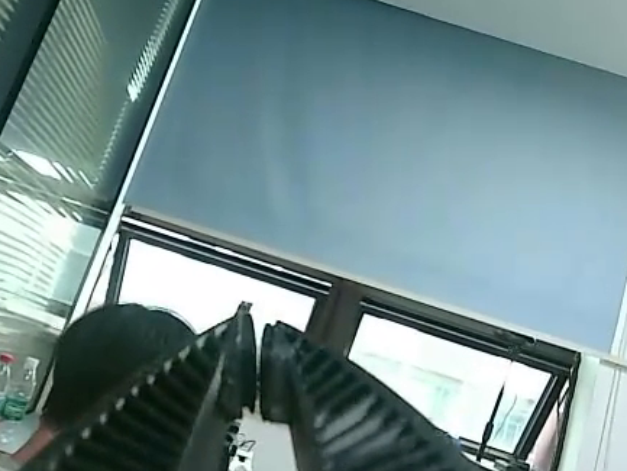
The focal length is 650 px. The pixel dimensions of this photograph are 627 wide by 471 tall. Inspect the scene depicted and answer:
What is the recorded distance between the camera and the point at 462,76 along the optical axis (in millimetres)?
2124

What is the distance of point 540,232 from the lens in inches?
82.02

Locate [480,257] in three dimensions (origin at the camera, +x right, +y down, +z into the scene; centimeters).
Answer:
(52.3, 6.8, 206.7)

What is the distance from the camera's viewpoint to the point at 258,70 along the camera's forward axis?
2127 mm

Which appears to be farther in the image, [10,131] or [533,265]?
[533,265]

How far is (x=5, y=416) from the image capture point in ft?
5.707

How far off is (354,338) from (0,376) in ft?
3.642

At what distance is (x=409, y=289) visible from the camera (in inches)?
80.93

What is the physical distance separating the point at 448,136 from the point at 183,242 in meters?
0.942

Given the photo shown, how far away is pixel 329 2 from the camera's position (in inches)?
84.67

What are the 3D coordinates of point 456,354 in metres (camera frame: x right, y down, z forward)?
(0.498, 0.413, 2.286)

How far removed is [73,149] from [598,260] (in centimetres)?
161.6

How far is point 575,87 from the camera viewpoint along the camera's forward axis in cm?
213.6

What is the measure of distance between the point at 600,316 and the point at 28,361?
5.663 ft

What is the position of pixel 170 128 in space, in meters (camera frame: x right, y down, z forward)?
(-0.467, -0.349, 2.115)

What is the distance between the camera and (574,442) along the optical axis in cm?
216.5

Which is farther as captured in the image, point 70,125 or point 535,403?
point 535,403

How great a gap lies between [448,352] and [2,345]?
1.416 m

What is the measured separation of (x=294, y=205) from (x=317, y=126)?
0.265 meters

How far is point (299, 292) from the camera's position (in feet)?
7.313
